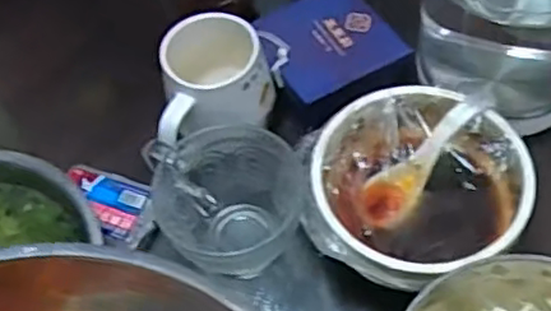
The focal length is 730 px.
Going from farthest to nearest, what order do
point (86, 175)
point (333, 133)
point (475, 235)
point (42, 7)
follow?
point (42, 7) > point (86, 175) > point (333, 133) > point (475, 235)

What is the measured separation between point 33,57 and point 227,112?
75.9 centimetres

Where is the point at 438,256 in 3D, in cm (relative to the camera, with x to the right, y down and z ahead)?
(10.9, 6.8, 48.9)

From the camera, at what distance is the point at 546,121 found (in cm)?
61.0

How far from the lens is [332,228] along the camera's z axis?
49.7 cm

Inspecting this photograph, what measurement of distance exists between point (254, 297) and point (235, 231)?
0.056 metres

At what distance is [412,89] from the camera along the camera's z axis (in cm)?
55.5

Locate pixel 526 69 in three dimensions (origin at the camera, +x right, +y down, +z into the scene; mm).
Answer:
(213, -73, 614)

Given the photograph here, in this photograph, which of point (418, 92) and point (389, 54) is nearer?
point (418, 92)

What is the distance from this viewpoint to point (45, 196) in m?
0.571

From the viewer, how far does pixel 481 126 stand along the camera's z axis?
53.5 cm

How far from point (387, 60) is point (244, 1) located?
16.4 cm

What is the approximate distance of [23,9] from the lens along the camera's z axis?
1179 millimetres

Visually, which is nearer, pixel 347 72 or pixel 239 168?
pixel 239 168

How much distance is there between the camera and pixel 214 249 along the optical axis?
0.578 m

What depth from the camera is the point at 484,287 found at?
512mm

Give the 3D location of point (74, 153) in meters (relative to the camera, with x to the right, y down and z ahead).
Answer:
(-0.377, -0.004, 1.383)

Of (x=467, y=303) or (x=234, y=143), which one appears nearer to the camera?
(x=467, y=303)

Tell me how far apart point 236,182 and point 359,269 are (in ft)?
0.409

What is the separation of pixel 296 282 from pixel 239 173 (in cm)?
10.1

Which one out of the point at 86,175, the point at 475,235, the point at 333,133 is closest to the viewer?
the point at 475,235

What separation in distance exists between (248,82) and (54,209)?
0.583ft

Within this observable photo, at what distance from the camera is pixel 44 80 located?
1.266 metres
